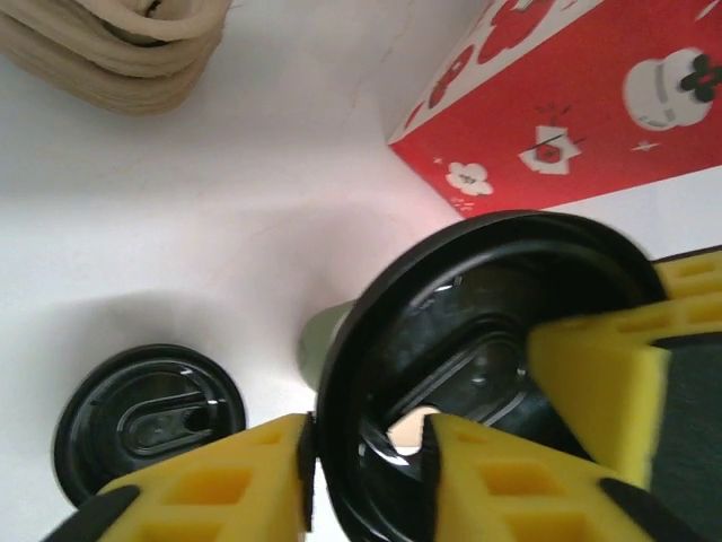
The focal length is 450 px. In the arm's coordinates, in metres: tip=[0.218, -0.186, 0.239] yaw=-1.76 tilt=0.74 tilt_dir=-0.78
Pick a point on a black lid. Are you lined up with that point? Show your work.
Black lid: pixel (485, 361)
Spot straight below the gripper: (369, 435)
Offset right in the image ≈ 0.038 m
Offset up in the image ≈ 0.014 m
Image right, in the arm's axes = (cos(yaw), sin(yaw)) = (cos(-1.76), sin(-1.76)) = (-0.188, -0.982)
Image up, in the arm's axes = (-sin(yaw), cos(yaw)) = (0.982, -0.188)
Move = offset right × image right + offset up × image up = 0.038 × (-0.188, -0.982) + 0.014 × (0.982, -0.188) = (0.007, -0.040) m
Goal = tip + move = (0.218, -0.186) + (0.007, -0.040) = (0.225, -0.226) m
Length of the move = √(0.007² + (-0.040)²) = 0.041 m
Lined up (within 0.02 m)? 0.041 ≥ 0.02, so no
